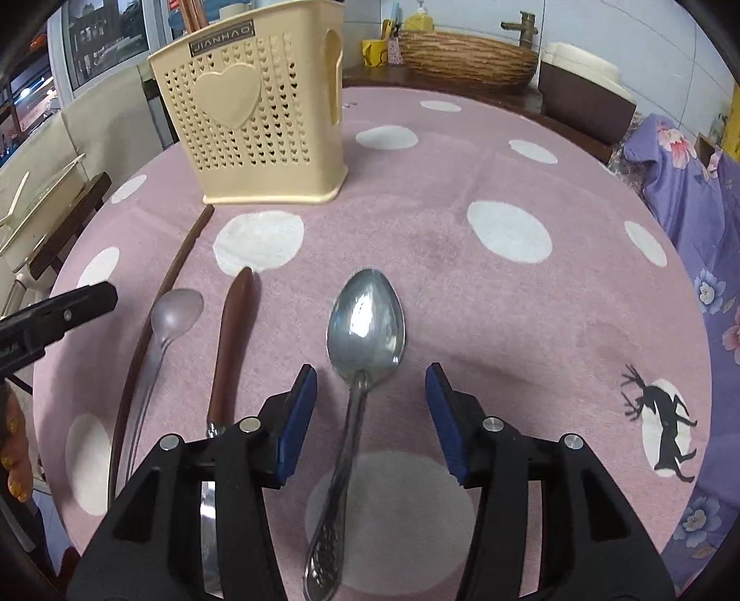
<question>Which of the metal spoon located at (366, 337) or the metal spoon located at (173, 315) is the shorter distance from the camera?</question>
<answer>the metal spoon located at (366, 337)</answer>
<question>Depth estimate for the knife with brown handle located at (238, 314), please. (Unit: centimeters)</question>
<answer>14.2 cm</answer>
